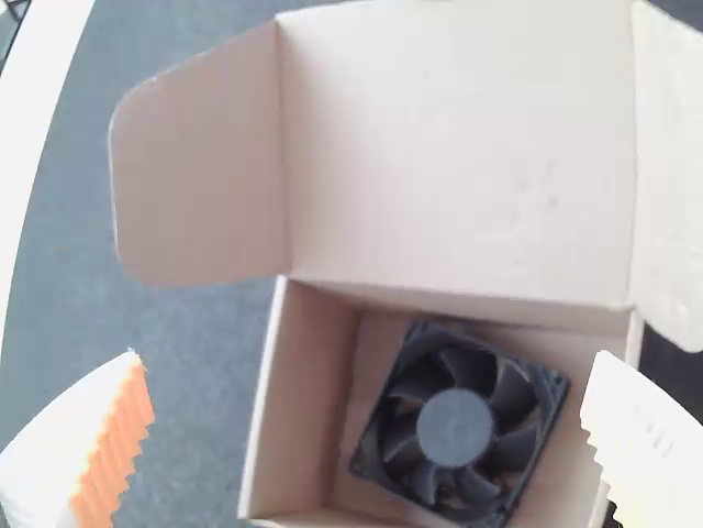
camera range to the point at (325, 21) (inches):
9.7
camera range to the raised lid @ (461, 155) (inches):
9.4
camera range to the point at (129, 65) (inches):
21.4
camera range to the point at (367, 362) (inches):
13.8
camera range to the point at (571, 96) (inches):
8.3
